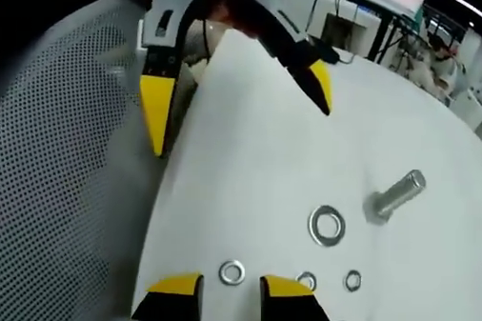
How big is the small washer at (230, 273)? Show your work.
True size ~ 2.0 cm
Edge pixels: (218, 273), (245, 273)
Size in the image = 245 - 218 = 27 px
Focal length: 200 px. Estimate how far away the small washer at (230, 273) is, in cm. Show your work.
Depth = focal length * true size / size in the image = 200 * 2.0 / 27 = 14.8 cm
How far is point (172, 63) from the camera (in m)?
0.098
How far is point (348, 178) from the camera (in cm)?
17.4
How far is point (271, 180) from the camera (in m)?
0.174
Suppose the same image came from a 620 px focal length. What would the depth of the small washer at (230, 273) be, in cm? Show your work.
Depth = focal length * true size / size in the image = 620 * 2.0 / 27 = 45.9 cm
